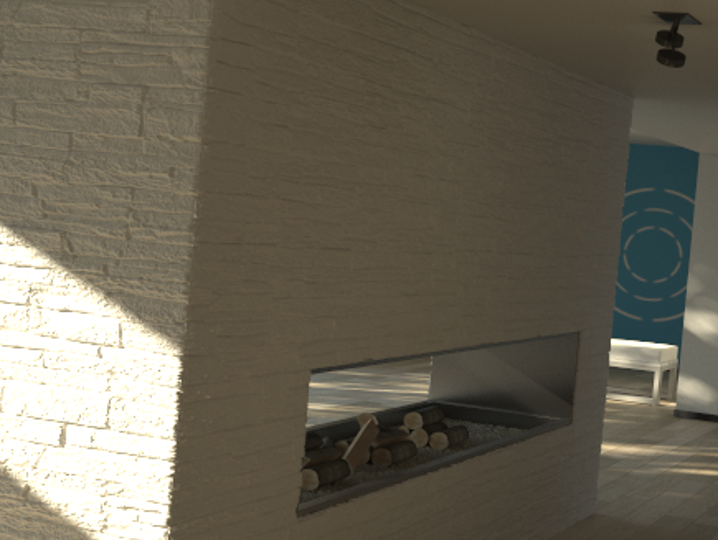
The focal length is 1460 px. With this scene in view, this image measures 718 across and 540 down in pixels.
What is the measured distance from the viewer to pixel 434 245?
469 cm

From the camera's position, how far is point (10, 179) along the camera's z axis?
361 centimetres

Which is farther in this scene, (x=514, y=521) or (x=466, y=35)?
(x=514, y=521)

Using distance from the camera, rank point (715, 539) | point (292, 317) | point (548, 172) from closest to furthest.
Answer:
point (292, 317) → point (548, 172) → point (715, 539)

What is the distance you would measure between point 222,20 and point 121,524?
1.19m

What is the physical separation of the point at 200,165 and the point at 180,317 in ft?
1.15

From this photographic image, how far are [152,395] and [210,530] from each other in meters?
0.40

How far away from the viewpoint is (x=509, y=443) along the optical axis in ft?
18.4

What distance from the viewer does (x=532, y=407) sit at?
253 inches

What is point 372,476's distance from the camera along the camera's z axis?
16.4 feet

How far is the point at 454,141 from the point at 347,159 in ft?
2.63

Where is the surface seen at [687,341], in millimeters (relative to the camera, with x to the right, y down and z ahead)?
(2414, 523, 10607)

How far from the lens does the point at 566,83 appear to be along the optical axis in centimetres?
578

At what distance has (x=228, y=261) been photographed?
140 inches

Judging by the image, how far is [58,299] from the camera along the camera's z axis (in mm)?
3558

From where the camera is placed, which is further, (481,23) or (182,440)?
(481,23)

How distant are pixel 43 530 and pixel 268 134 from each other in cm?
110

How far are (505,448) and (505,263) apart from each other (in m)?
0.74

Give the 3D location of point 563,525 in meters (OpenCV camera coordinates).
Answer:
(0.90, 1.12, 6.36)

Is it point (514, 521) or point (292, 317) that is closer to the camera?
point (292, 317)

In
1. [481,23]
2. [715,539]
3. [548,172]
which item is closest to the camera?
[481,23]

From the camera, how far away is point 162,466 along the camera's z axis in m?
3.43

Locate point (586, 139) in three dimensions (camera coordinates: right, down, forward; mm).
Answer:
(963, -552, 6130)
